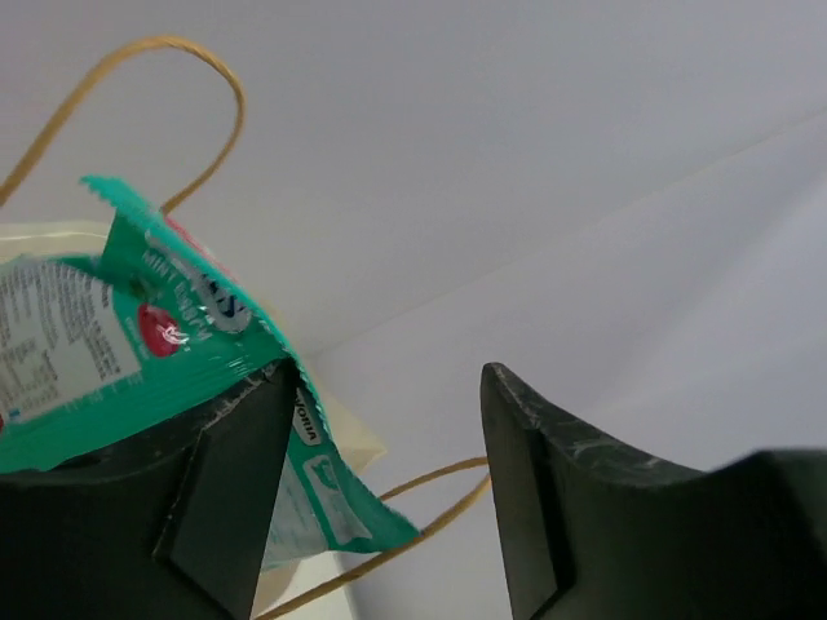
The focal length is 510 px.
Given the gripper's current pointing direction, how far ahead of the fingertips is the pouch at (116, 336)? 1.0 centimetres
Determine the left-right offset of the pouch at (116, 336) from the fingertips. left 8.3 centimetres
